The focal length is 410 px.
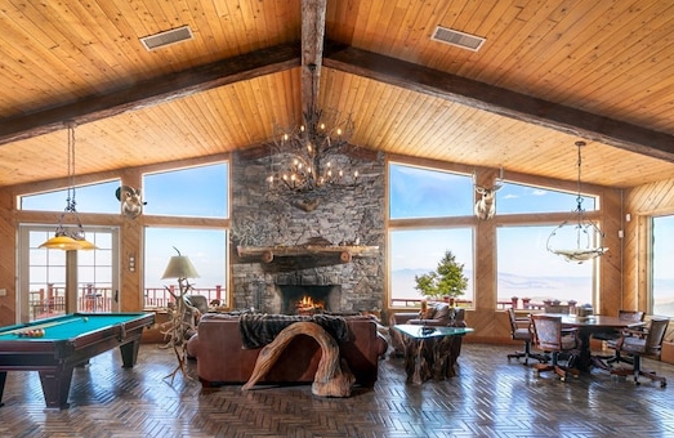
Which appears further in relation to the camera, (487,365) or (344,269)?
(344,269)

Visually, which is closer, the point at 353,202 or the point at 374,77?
the point at 374,77

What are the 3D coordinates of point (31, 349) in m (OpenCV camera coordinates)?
(-3.01, 1.29, 3.84)

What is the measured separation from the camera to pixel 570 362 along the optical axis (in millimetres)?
6014

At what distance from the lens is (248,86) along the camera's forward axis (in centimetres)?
621

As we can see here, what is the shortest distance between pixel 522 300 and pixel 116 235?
325 inches

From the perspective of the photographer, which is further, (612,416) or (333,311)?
(333,311)

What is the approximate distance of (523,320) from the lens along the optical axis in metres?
7.30

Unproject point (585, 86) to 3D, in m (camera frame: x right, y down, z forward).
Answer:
(2.63, -1.40, 4.56)

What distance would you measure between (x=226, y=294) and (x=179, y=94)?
486cm

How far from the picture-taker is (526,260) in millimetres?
8515

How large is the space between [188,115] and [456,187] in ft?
18.1

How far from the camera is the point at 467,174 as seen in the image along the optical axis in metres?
8.74

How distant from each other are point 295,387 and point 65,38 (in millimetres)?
4472

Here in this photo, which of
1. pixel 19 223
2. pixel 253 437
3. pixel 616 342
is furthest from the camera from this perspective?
pixel 19 223

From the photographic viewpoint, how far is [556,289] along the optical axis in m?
8.45

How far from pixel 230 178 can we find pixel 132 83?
159 inches

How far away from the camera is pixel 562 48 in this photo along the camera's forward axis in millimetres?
4003

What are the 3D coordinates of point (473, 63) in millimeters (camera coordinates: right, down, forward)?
(1508, -1726, 4705)

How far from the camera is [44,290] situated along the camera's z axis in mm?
7407

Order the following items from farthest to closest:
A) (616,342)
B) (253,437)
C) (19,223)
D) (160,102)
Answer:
(19,223) > (616,342) > (160,102) > (253,437)

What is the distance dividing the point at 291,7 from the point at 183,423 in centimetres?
437

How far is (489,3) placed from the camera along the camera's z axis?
360 centimetres
